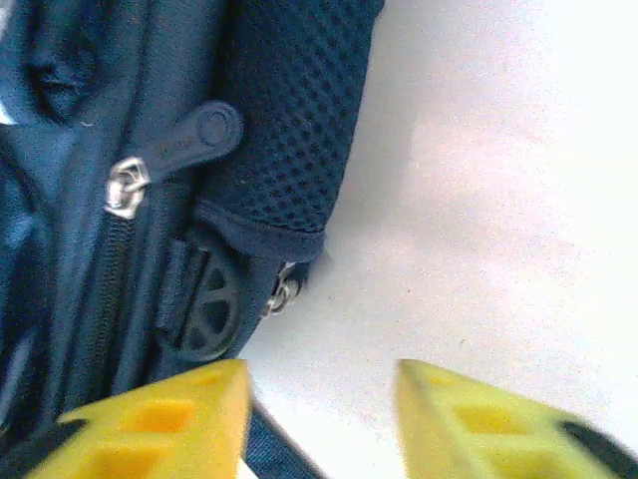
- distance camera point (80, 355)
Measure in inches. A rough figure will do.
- approximately 4 inches
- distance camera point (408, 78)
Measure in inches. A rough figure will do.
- approximately 6 inches
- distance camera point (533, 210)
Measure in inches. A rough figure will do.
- approximately 5 inches
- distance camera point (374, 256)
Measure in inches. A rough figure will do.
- approximately 6 inches
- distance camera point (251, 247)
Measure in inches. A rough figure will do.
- approximately 4 inches
